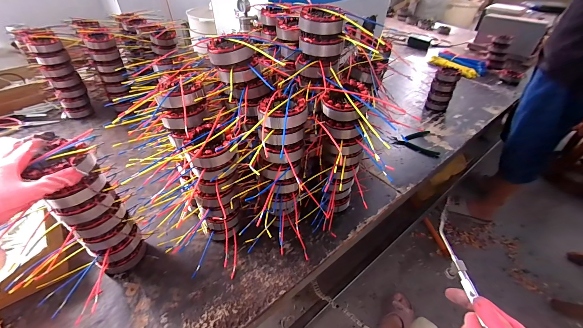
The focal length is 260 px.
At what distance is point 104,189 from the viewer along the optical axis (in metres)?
0.45

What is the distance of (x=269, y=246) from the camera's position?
585 mm

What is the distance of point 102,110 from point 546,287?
1838 mm

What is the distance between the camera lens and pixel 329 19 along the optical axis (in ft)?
1.55

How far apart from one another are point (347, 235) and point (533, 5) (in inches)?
96.67

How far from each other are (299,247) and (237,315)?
177 millimetres

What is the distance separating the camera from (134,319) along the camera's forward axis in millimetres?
464

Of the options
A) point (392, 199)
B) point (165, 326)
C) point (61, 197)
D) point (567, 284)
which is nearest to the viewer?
point (61, 197)

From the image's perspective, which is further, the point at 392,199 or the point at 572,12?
the point at 572,12

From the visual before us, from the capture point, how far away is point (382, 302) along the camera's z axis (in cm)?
101.4

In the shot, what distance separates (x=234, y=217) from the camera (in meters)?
0.57

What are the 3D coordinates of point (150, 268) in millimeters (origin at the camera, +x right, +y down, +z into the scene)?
(-291, 215, 542)

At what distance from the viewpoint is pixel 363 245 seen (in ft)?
3.56

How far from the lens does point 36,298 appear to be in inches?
19.08

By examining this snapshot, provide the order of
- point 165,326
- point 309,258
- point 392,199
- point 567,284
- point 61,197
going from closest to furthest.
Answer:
1. point 61,197
2. point 165,326
3. point 309,258
4. point 392,199
5. point 567,284

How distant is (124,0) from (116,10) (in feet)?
0.22

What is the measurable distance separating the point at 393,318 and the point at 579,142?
123.7cm

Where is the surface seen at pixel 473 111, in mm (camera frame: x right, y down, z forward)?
(730, -212, 1051)

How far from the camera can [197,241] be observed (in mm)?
591

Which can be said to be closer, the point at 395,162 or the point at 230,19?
the point at 395,162

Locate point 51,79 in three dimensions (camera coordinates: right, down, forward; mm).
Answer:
(-774, -272, 846)

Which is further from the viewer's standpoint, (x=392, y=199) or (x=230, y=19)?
(x=230, y=19)

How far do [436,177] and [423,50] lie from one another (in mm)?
761
